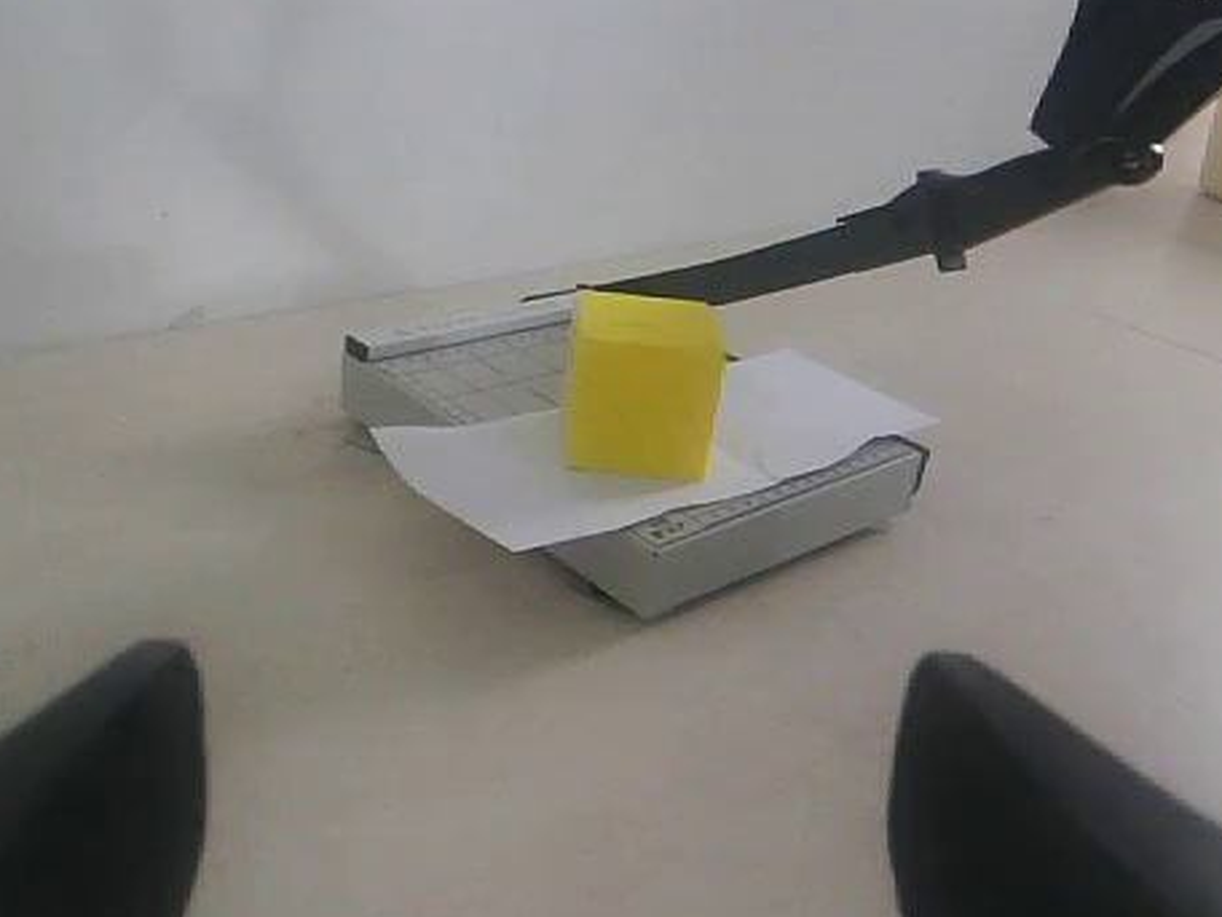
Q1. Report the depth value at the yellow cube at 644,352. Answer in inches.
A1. Relative to the camera, the yellow cube at 644,352 sits at a depth of 20.9 in.

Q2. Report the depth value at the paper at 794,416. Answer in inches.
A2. Relative to the camera, the paper at 794,416 sits at a depth of 24.5 in.

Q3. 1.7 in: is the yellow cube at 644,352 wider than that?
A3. Yep.

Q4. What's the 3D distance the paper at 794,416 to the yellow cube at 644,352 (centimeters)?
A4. The segment joining the paper at 794,416 and the yellow cube at 644,352 has a length of 12.5 cm.

